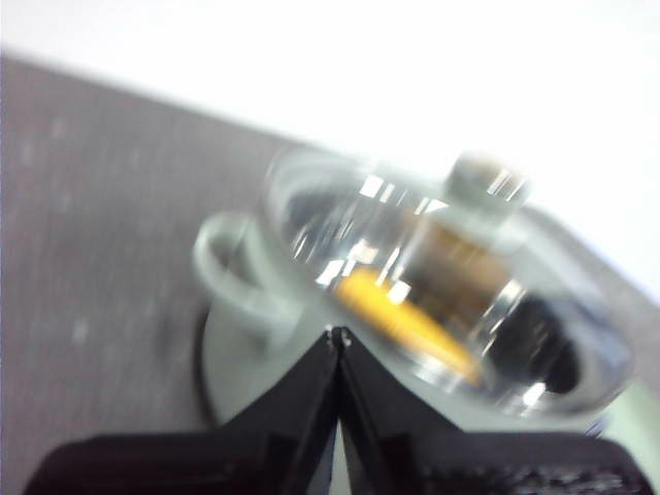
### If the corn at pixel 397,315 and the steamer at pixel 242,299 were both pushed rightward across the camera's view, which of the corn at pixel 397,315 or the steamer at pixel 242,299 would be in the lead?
the corn

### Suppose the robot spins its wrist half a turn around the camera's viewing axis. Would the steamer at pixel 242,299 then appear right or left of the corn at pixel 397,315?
right

